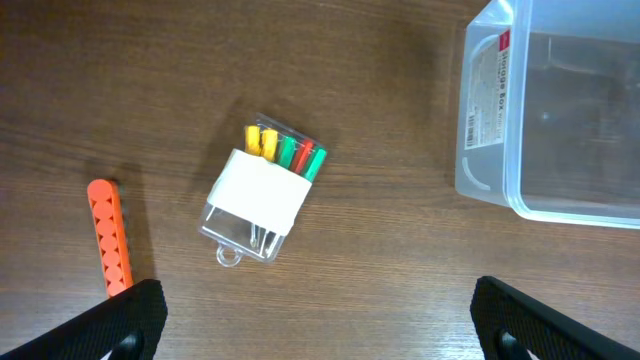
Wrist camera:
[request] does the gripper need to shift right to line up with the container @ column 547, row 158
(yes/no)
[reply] yes
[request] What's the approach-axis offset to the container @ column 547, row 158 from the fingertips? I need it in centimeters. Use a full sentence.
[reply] The approach depth from the fingertips to the container @ column 547, row 158 is about 21.9 cm.
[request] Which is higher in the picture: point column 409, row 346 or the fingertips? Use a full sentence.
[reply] In the picture, the fingertips appear higher than point column 409, row 346.
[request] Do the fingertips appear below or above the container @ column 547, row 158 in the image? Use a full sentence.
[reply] In the image, the fingertips are below the container @ column 547, row 158.
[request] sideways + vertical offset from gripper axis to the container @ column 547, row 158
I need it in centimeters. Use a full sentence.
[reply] To line the gripper up with the container @ column 547, row 158 in its own frame, it should move 21.9 cm right and 4.5 cm down.
